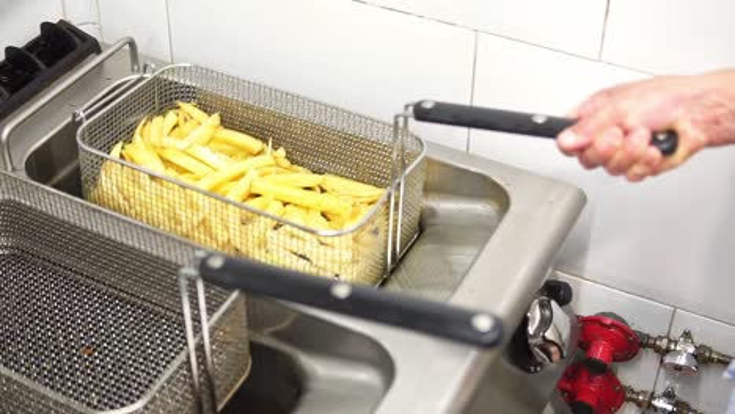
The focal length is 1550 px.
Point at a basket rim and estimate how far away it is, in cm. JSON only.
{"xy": [241, 204], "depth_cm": 121.4}
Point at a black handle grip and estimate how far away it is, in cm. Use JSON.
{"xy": [354, 301], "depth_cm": 101.2}
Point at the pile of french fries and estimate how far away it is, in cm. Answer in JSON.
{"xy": [244, 184], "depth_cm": 128.6}
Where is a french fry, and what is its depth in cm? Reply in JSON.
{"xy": [300, 196], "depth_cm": 128.1}
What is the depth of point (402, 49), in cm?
138.3
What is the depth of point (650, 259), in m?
1.385
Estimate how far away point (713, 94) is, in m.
1.143
